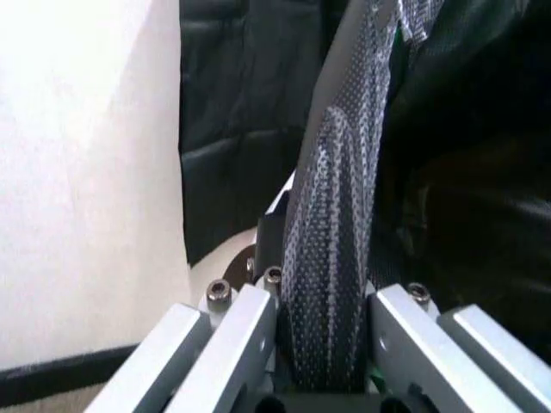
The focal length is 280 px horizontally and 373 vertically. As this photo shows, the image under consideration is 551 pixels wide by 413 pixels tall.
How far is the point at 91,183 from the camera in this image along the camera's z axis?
0.341 m

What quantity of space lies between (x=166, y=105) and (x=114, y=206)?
122mm

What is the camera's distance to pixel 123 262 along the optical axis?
393mm

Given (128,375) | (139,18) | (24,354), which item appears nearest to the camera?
(128,375)

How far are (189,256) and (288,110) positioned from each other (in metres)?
0.181

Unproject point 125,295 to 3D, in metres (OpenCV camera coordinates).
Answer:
(-0.221, 0.092, 0.411)

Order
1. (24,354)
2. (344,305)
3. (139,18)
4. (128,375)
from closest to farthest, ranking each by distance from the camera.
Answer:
(128,375)
(344,305)
(139,18)
(24,354)

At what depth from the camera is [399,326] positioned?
0.073 metres

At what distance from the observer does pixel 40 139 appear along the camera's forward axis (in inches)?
12.13

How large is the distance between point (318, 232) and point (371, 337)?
0.032 m

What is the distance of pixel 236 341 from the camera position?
7.0cm

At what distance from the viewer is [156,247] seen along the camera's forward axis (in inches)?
15.75

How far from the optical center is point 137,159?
348 millimetres

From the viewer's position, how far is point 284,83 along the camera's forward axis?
333 mm

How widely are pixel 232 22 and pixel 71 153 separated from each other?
0.726ft

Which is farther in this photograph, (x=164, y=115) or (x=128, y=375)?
(x=164, y=115)

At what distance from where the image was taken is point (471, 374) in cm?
5.8

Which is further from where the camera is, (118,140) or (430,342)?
(118,140)

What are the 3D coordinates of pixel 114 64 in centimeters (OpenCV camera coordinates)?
(-17.7, -12.4, 30.5)

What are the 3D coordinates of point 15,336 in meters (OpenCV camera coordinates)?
(-0.356, 0.128, 0.382)

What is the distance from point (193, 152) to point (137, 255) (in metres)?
0.171

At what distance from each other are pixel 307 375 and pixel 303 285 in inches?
0.81

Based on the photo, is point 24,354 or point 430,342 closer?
point 430,342
